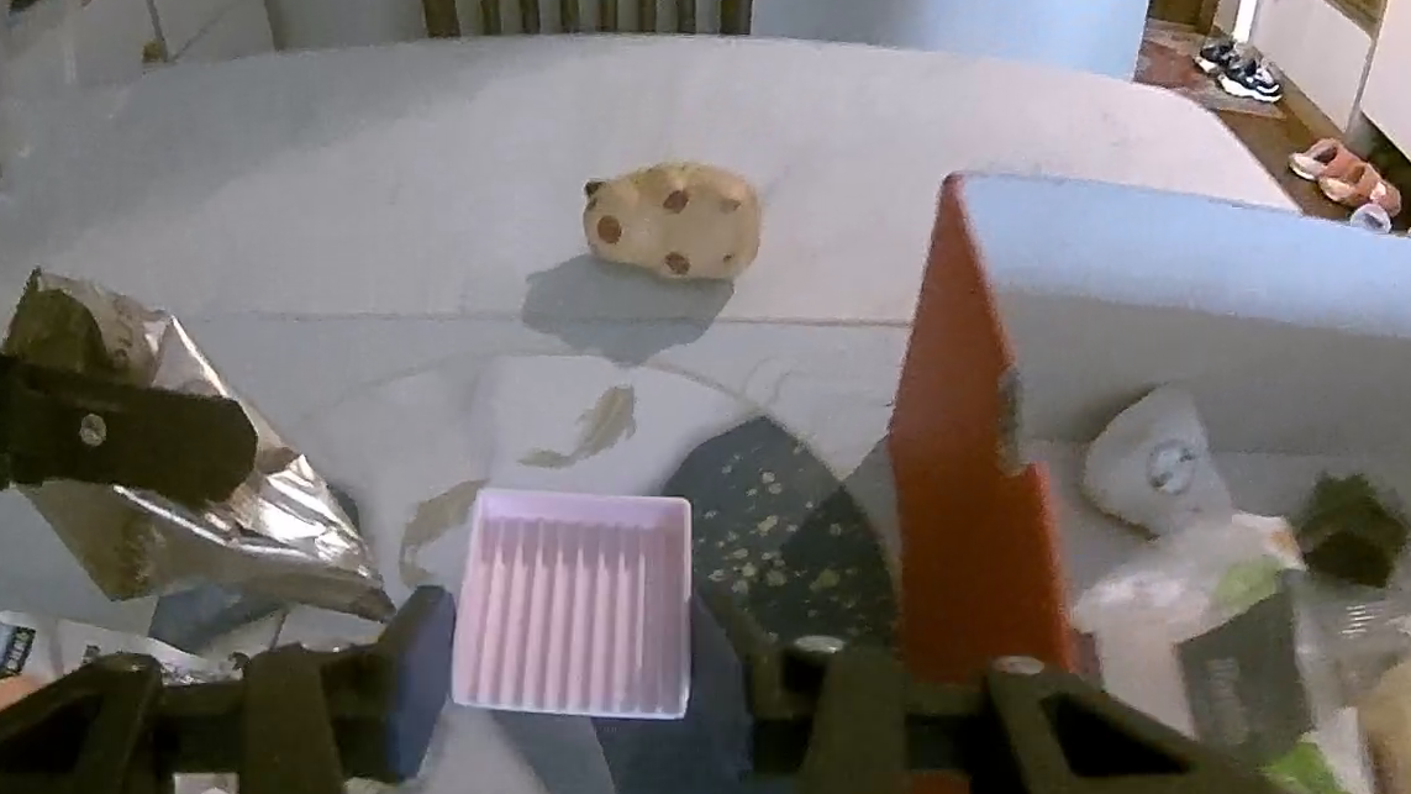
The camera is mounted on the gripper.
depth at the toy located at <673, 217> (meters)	0.362
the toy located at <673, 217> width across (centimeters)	4.6
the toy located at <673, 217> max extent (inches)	2.8
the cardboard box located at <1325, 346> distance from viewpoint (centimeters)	25.2
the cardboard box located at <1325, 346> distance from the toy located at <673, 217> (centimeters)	26.4
